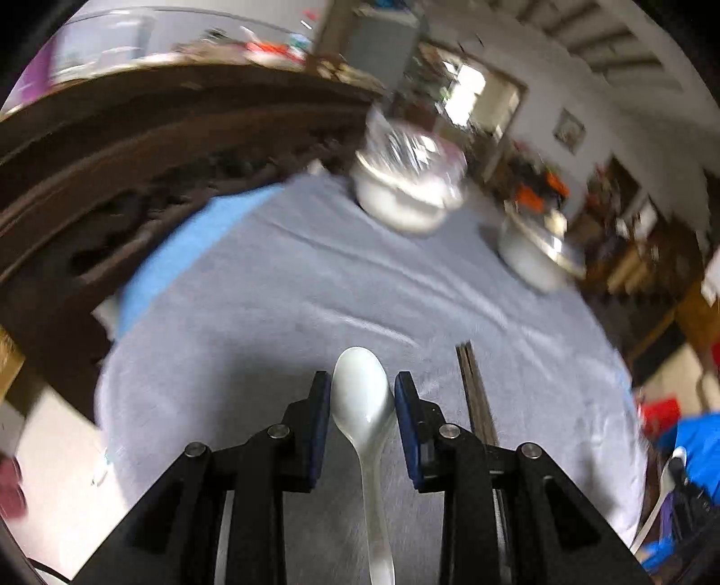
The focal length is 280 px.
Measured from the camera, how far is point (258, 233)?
298mm

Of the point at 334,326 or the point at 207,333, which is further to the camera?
the point at 334,326

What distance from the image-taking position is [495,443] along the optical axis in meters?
0.210

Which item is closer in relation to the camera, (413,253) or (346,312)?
(346,312)

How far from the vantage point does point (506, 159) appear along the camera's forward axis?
3440 mm

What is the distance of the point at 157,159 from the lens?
0.181m

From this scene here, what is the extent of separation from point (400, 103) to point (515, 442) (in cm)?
348.4

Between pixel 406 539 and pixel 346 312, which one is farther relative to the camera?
pixel 346 312

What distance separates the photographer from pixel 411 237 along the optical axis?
0.410m

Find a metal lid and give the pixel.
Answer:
[546,231]

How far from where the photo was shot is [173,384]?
0.160 meters

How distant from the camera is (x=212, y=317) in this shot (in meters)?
0.208

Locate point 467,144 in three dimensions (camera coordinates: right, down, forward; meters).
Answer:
(1.858, -2.822, 3.874)

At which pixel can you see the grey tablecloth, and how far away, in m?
[278, 297], 0.247 m

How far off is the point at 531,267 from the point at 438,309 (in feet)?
0.902

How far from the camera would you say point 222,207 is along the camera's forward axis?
0.303m

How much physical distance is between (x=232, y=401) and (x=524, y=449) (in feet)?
0.579

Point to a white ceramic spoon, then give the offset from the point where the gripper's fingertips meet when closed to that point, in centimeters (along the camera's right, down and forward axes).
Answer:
(363,405), offset (0.2, 0.2, -2.9)

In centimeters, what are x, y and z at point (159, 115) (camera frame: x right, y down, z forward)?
(-18.0, -17.5, 15.2)

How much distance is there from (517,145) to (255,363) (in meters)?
4.790
